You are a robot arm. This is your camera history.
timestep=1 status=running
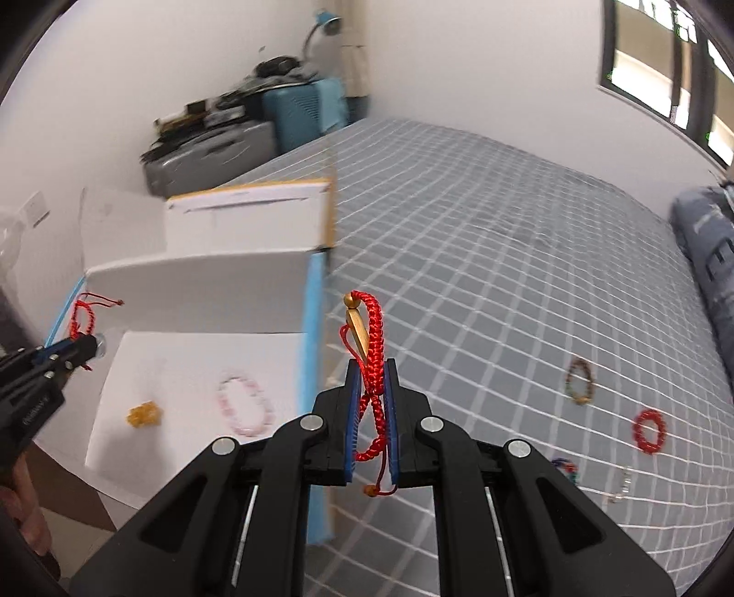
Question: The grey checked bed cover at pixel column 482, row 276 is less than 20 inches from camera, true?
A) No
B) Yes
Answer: B

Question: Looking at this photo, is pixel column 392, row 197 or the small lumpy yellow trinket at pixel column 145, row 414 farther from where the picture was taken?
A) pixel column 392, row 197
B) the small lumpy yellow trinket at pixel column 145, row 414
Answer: A

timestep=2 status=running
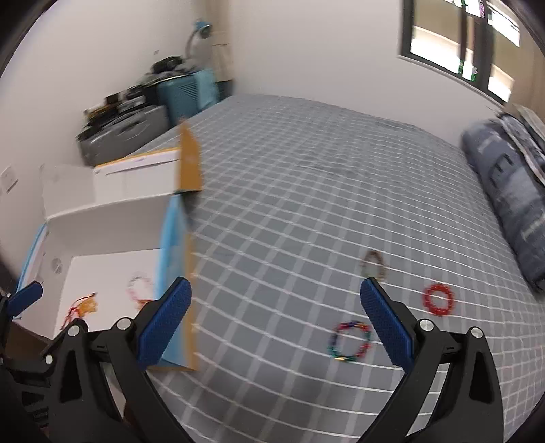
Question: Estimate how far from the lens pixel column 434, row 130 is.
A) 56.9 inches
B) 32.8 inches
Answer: B

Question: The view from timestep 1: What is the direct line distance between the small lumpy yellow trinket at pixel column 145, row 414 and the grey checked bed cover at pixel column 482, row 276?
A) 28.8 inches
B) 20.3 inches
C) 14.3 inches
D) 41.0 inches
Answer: B

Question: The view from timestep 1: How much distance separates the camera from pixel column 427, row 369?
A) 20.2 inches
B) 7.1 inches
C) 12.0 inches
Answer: C

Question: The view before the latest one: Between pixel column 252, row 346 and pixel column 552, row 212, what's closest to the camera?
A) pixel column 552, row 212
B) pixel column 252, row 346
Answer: B

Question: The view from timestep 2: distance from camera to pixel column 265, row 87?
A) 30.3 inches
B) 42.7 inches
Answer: B

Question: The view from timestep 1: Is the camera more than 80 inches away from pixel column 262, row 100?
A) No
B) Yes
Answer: A

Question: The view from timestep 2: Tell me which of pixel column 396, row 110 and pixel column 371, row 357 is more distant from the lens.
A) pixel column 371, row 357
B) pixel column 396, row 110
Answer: B

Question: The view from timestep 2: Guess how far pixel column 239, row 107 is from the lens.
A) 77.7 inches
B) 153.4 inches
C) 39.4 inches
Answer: C

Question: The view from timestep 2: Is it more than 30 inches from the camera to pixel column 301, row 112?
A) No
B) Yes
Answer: B

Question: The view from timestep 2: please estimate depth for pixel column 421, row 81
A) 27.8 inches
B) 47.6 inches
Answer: A

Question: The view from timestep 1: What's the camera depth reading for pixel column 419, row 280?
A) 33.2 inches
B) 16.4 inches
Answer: B

